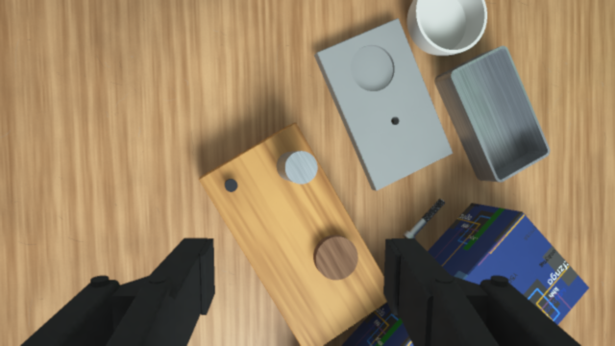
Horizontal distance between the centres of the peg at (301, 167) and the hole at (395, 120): 0.09 meters
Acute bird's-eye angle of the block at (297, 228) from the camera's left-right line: 60 degrees
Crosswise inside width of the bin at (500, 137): 0.05 meters
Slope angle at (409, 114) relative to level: 0 degrees
